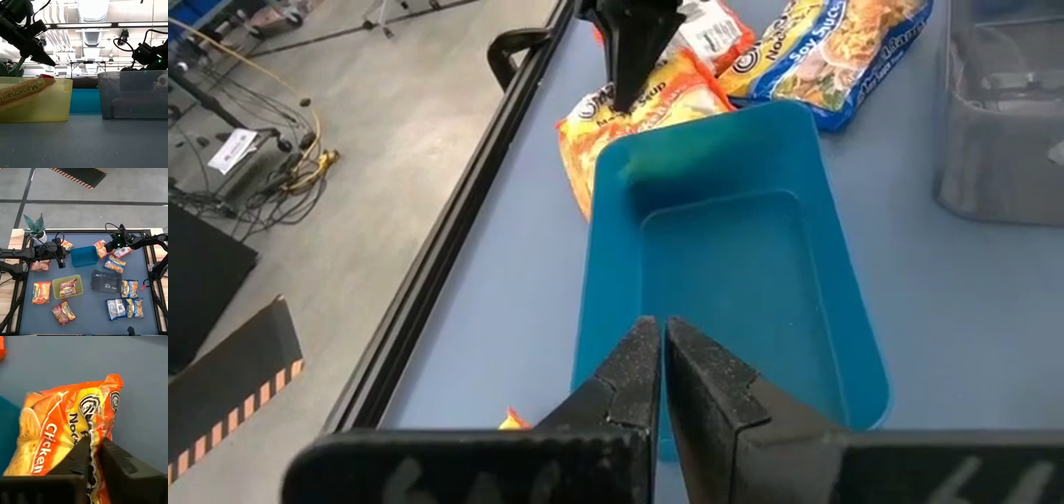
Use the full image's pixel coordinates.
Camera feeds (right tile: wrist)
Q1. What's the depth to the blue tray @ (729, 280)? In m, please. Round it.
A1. I'd say 0.28 m.

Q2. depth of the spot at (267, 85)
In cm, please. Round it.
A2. The camera is 330 cm from the spot at (267, 85).

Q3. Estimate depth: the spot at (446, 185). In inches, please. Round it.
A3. Approximately 78 in.

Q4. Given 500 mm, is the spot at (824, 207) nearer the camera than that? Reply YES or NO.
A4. YES

